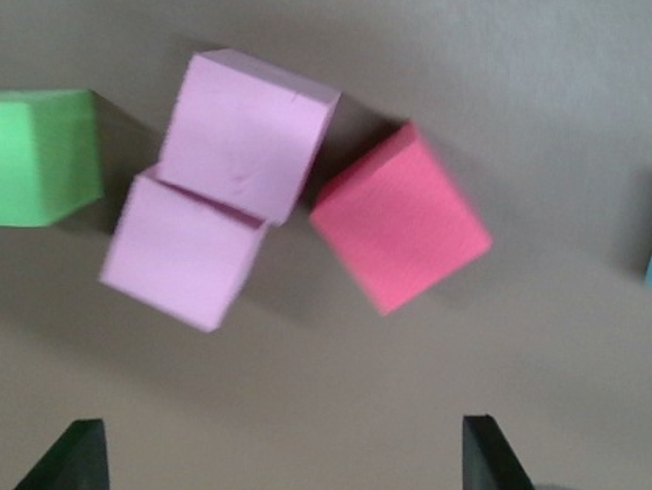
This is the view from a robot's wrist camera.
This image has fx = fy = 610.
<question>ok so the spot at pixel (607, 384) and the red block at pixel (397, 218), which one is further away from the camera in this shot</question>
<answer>spot at pixel (607, 384)</answer>
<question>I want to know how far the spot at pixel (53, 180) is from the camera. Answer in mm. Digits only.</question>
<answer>301</answer>
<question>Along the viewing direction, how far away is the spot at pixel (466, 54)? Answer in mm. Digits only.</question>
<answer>298</answer>
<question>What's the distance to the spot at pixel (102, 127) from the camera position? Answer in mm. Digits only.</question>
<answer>335</answer>
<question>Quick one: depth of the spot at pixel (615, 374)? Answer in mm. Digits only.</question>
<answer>348</answer>
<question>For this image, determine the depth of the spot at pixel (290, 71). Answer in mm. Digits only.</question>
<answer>311</answer>
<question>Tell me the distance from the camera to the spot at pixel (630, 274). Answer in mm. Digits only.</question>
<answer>327</answer>
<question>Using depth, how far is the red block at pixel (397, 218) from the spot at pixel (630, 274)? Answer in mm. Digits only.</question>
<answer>145</answer>
